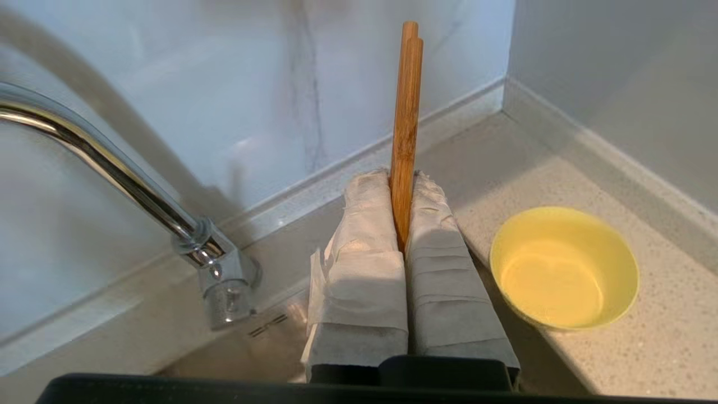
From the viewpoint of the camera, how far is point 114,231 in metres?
0.383

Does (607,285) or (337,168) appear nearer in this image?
(607,285)

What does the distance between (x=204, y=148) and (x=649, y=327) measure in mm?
454

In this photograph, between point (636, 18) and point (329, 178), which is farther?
point (329, 178)

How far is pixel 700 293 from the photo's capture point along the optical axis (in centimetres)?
32.8

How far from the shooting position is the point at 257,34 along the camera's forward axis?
1.033 feet

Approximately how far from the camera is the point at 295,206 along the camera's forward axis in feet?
1.512

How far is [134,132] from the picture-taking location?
0.322 metres

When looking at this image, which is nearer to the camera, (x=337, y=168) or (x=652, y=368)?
(x=652, y=368)

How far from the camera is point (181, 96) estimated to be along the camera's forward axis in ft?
1.050

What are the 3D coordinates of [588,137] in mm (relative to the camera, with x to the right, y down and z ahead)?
(266, -78, 420)

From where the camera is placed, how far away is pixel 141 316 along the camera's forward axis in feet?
1.447

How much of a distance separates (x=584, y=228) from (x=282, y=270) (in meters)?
0.332

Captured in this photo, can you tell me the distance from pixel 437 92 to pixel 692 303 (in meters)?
0.336

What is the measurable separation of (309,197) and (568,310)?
0.309 m

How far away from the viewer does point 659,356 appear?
309 millimetres

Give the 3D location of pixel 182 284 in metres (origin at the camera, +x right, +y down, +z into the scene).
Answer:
(-0.228, 0.103, 0.456)
